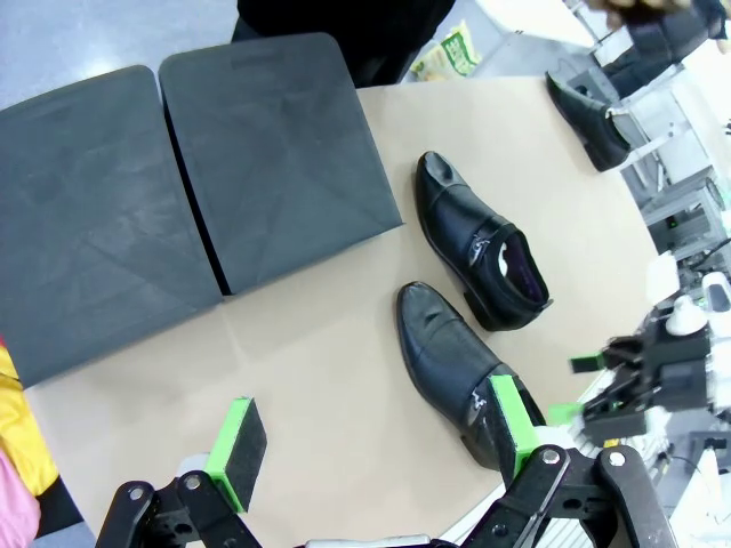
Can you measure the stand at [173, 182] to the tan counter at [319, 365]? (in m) Approx. 0.248 m
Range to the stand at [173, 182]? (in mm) Approx. 344 mm
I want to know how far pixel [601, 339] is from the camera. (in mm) Approx. 675 mm
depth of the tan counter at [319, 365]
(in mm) Approx. 452 mm
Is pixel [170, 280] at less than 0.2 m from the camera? No
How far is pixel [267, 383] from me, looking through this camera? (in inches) Approx. 16.7 in
